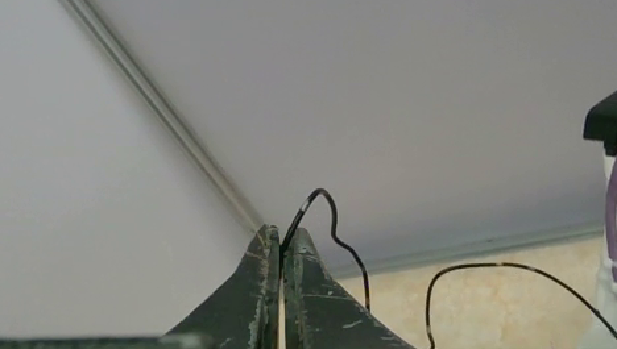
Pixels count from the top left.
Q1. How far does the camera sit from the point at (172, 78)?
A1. Around 99.5 centimeters.

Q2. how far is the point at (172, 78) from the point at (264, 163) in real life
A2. Around 23.1 centimeters.

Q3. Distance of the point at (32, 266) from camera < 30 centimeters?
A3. No.

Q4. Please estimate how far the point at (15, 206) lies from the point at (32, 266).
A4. Around 8.7 centimeters.

